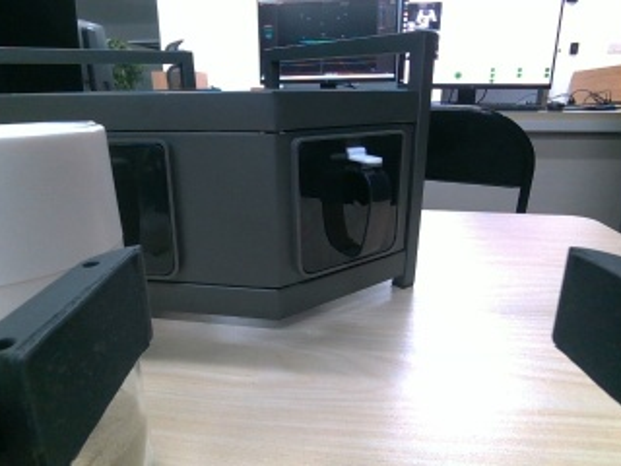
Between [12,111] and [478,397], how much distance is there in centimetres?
23.2

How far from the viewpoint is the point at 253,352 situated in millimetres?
190

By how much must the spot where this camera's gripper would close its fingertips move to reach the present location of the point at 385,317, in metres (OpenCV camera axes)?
(0.030, 0.038, 0.111)

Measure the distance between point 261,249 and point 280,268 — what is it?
0.012 metres

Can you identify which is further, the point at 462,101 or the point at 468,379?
the point at 462,101

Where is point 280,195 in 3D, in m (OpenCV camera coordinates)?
(-0.013, -0.016, 0.177)

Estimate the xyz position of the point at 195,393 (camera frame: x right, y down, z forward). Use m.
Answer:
(-0.044, 0.062, 0.162)

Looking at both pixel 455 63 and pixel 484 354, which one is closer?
pixel 484 354

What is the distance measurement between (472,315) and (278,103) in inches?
5.96

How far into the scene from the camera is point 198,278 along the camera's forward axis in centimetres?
19.6

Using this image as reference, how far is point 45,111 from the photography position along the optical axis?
0.189 meters

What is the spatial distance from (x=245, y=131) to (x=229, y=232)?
4.5 cm

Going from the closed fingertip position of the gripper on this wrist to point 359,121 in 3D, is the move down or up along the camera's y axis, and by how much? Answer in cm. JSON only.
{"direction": "up", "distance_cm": 5.7}

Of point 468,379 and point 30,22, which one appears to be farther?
point 30,22

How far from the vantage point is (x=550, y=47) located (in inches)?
66.39

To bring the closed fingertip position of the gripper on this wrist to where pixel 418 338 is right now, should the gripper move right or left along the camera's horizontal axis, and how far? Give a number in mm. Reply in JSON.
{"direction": "right", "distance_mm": 43}

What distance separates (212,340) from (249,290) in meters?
0.031

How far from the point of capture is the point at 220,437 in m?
0.140

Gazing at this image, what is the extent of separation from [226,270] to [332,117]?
3.26 inches

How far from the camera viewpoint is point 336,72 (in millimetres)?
1948

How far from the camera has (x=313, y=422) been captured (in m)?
0.148

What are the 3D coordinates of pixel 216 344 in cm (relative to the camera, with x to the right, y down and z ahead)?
(-4.4, 5.2, 19.6)

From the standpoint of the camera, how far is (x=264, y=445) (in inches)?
5.39

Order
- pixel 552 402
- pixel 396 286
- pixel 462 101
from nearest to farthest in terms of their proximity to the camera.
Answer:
1. pixel 552 402
2. pixel 396 286
3. pixel 462 101

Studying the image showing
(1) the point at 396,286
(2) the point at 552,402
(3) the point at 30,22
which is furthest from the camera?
(3) the point at 30,22

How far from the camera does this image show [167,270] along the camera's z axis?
19.9 cm

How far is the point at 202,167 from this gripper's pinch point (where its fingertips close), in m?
0.095
